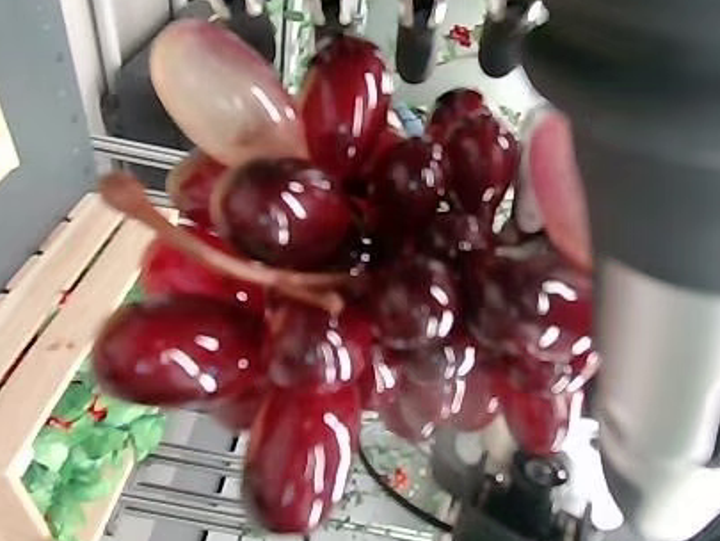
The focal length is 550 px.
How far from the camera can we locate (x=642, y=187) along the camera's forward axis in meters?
0.06

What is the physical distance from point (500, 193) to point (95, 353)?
0.10 meters

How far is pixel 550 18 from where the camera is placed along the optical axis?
0.202 feet

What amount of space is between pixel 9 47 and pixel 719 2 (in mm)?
679

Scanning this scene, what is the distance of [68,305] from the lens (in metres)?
0.63

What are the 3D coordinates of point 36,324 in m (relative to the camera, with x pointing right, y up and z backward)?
(-0.329, -0.055, -0.604)

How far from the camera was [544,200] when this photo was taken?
0.13 m

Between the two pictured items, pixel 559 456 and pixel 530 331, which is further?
pixel 559 456

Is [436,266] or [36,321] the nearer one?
[436,266]

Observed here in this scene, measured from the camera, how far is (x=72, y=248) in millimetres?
685

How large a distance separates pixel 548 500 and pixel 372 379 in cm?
13.7

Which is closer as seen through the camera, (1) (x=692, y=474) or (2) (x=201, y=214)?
(1) (x=692, y=474)

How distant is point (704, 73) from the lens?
50 millimetres

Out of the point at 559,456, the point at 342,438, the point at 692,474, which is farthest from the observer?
the point at 559,456

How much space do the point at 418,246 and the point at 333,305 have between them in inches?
1.00

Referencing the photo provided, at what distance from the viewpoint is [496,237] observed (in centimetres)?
13.7

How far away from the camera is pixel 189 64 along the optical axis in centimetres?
13.9

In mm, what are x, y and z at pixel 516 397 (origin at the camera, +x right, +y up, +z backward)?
(40, -33, -142)

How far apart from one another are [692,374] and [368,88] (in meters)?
0.10

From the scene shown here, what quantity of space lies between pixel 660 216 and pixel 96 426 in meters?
0.70

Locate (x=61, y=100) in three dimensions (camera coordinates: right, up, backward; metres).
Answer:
(-0.344, 0.197, -0.673)

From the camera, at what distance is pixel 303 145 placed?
14.3 centimetres

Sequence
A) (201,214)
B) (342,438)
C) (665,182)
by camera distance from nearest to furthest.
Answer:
(665,182)
(342,438)
(201,214)
